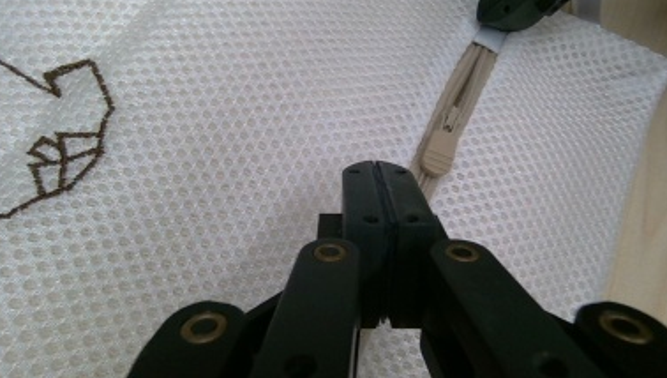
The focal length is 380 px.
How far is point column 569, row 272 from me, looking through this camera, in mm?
Maybe 139 mm.
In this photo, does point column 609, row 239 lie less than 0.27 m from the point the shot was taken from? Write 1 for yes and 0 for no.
1
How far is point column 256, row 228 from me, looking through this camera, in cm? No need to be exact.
The depth is 12 cm.
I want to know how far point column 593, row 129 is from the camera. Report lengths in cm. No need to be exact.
Close to 16 cm.
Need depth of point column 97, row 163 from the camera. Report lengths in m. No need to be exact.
About 0.12 m from the camera.
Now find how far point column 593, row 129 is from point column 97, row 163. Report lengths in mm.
Roughly 189 mm.
